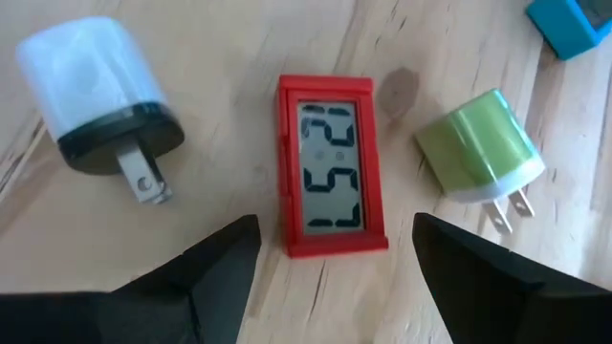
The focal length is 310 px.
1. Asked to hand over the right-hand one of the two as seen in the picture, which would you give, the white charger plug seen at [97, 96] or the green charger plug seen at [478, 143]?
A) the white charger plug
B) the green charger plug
B) the green charger plug
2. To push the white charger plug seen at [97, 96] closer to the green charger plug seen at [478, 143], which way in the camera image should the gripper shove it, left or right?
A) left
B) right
B) right
